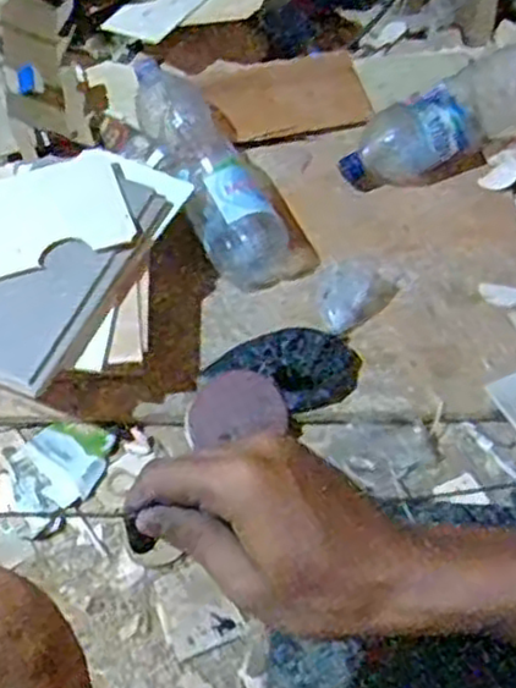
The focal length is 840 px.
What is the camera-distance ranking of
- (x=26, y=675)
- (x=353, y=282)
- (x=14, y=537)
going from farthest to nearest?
(x=353, y=282) > (x=14, y=537) > (x=26, y=675)

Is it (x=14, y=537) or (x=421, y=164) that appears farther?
(x=421, y=164)

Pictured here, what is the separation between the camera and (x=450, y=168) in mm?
995

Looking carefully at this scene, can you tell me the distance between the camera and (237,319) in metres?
0.903

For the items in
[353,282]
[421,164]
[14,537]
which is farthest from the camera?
[421,164]

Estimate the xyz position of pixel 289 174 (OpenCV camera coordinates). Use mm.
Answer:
(38, -206, 1017)

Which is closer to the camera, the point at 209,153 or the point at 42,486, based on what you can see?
the point at 42,486

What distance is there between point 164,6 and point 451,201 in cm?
44.8

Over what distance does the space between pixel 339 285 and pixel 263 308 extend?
86mm

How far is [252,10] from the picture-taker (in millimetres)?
1023

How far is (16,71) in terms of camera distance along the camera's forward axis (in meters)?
1.037

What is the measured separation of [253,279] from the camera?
0.917 m

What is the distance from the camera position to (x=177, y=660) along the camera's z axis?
28.85 inches

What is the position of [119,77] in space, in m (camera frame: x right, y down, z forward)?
(-0.187, -0.361, 1.113)

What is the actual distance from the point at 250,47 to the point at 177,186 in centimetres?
31.4

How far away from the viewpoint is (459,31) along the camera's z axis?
1098 mm

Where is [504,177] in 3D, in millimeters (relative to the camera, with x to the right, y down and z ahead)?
(294, -200, 1020)

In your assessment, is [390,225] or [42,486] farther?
[390,225]

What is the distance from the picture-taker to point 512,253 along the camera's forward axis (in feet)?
3.263

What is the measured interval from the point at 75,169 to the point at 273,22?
361 millimetres

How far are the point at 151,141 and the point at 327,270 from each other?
28.1 cm

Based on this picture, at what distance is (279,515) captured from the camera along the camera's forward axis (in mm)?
344

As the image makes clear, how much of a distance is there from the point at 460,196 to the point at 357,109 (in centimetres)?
16.9
